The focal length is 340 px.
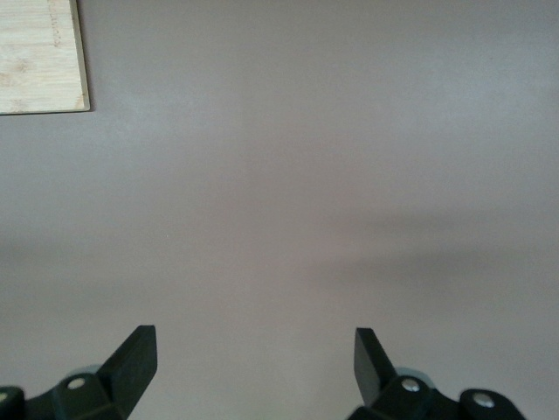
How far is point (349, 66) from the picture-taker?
1.670 ft

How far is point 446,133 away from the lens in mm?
529

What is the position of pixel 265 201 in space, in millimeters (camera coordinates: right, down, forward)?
(-25, -16, 544)

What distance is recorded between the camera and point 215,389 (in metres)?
0.603

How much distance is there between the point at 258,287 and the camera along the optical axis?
0.569 meters

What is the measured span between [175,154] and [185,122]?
5.3cm

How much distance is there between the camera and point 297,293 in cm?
57.2

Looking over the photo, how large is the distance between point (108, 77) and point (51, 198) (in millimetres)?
213

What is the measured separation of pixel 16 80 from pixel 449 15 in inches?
25.42

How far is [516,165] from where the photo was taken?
539 millimetres

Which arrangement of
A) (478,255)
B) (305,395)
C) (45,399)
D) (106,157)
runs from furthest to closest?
(305,395) → (478,255) → (106,157) → (45,399)

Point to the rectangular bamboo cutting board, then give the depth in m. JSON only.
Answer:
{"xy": [39, 56], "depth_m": 0.484}

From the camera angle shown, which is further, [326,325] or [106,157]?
[326,325]

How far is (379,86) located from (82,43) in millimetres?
449

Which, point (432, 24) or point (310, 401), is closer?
point (432, 24)

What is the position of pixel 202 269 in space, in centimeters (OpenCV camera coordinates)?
(-13.2, 9.7, 56.3)

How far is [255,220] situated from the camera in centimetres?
54.9

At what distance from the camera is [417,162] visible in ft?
1.759
